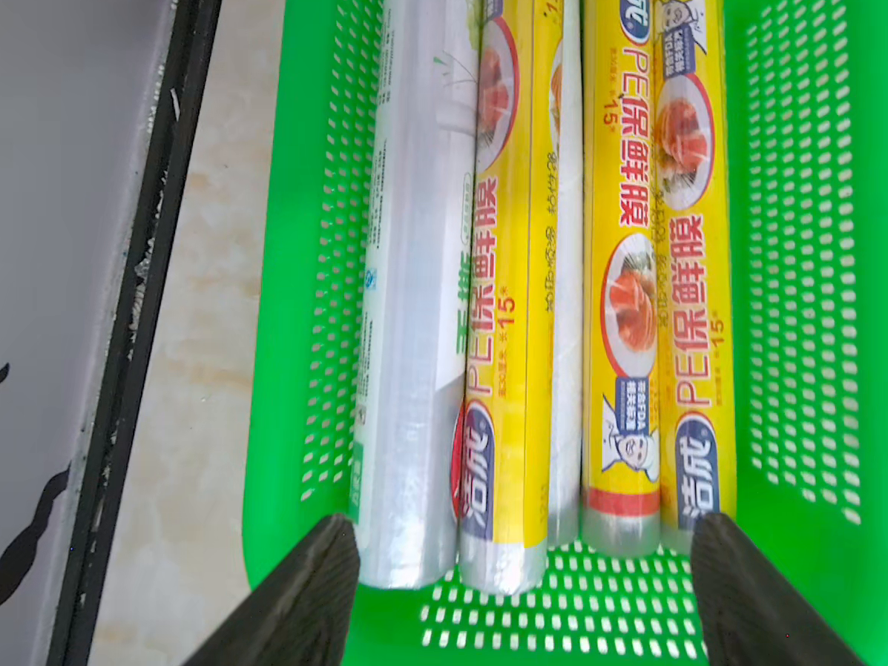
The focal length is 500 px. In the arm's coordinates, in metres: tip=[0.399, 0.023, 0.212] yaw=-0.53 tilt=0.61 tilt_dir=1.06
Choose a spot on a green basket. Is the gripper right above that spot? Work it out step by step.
Green basket: at (811, 222)
Going straight down, the gripper lands at: (522, 430)
Gap right in the picture: about 0.139 m
Gap up in the picture: about 0.086 m
Picture right, in the arm's axes = (cos(yaw), sin(yaw)) = (cos(-0.53), sin(-0.53)) = (0.863, -0.506)
Picture up, in the arm's axes = (-sin(yaw), cos(yaw)) = (0.506, 0.863)
Move = gap right * picture right + gap up * picture up = 0.139 * (0.863, -0.506) + 0.086 * (0.506, 0.863) = (0.163, 0.004) m
Target = tip + move = (0.399, 0.023) + (0.163, 0.004) = (0.562, 0.027) m
Length of the move = sqrt(0.163^2 + 0.004^2) = 0.163 m
Lined up (within 0.02 m)? 0.163 >= 0.02, so no
